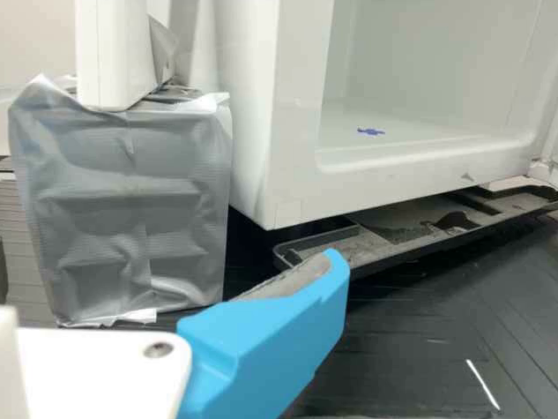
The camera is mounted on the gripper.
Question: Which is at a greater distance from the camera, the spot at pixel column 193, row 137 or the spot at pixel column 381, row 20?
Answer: the spot at pixel column 381, row 20

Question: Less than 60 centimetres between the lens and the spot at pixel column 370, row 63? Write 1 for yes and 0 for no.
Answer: 1

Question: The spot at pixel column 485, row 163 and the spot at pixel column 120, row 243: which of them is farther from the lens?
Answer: the spot at pixel column 485, row 163

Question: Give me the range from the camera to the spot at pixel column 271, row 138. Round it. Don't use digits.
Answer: twenty centimetres

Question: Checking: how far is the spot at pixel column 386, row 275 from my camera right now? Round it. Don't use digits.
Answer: twenty-six centimetres

